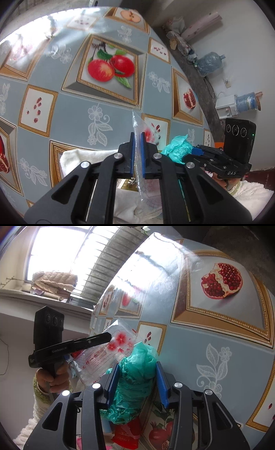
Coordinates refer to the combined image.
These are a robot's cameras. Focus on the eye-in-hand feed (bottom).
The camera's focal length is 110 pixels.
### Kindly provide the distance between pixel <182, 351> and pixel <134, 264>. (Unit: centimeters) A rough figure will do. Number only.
30

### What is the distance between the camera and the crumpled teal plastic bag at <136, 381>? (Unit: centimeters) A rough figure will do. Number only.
11

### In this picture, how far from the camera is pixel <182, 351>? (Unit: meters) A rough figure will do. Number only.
0.11

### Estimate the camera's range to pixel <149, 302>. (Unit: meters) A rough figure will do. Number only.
0.18

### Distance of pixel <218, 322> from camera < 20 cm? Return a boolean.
true

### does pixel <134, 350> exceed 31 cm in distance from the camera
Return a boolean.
false

